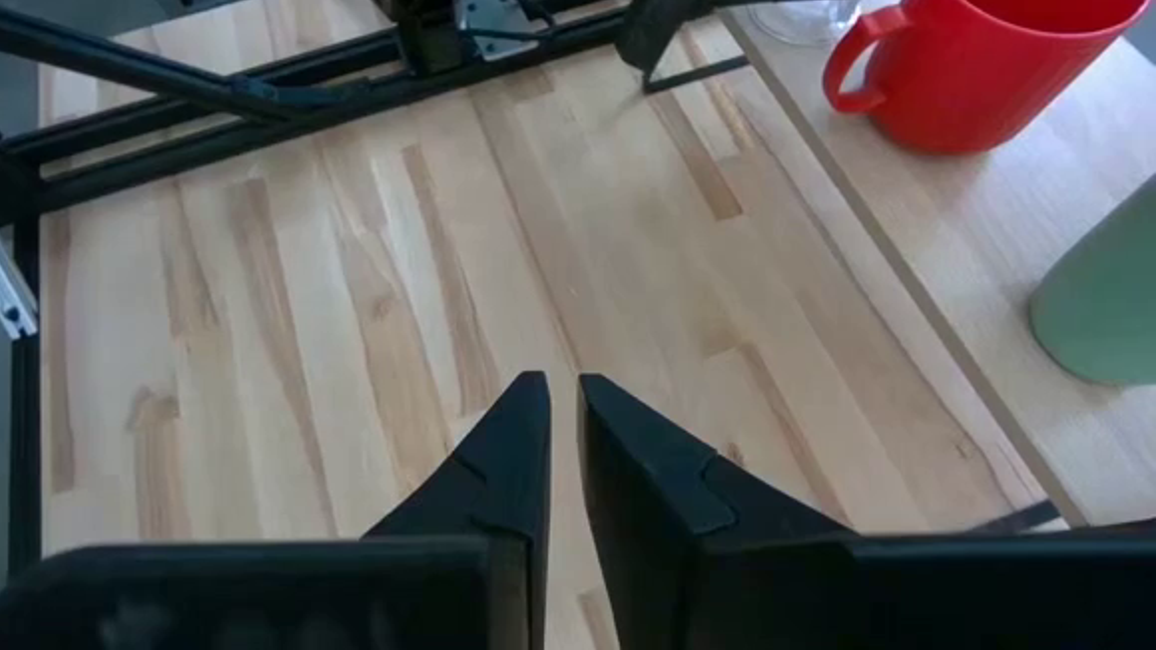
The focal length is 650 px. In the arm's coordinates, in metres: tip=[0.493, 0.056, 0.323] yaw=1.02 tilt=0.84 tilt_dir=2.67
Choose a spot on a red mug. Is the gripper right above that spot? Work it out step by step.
Red mug: at (1021, 2)
Where the gripper would land: (578, 566)
Error right in the picture ≈ 0.228 m
Error up in the picture ≈ 0.240 m
Picture right, in the arm's axes = (cos(yaw), sin(yaw)) = (cos(1.02), sin(1.02)) = (0.523, 0.852)
Picture up, in the arm's axes = (-sin(yaw), cos(yaw)) = (-0.852, 0.523)
Move = error right · picture right + error up · picture up = 0.228 · (0.523, 0.852) + 0.240 · (-0.852, 0.523) = (-0.085, 0.320) m
Goal = tip + move = (0.493, 0.056) + (-0.085, 0.320) = (0.408, 0.376) m
Length of the move = √((-0.085)² + 0.320²) = 0.331 m
Lined up (within 0.02 m)? 0.331 ≥ 0.02, so no
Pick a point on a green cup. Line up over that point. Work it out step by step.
Green cup: at (1097, 294)
Where the gripper would land: (578, 566)
Error right in the picture ≈ 0.210 m
Error up in the picture ≈ 0.084 m
Picture right, in the arm's axes = (cos(yaw), sin(yaw)) = (cos(1.02), sin(1.02)) = (0.523, 0.852)
Picture up, in the arm's axes = (-sin(yaw), cos(yaw)) = (-0.852, 0.523)
Move = error right · picture right + error up · picture up = 0.210 · (0.523, 0.852) + 0.084 · (-0.852, 0.523) = (0.038, 0.223) m
Goal = tip + move = (0.493, 0.056) + (0.038, 0.223) = (0.531, 0.279) m
Length of the move = √(0.038² + 0.223²) = 0.226 m
Lined up before the move (within 0.02 m)? 0.226 ≥ 0.02, so no
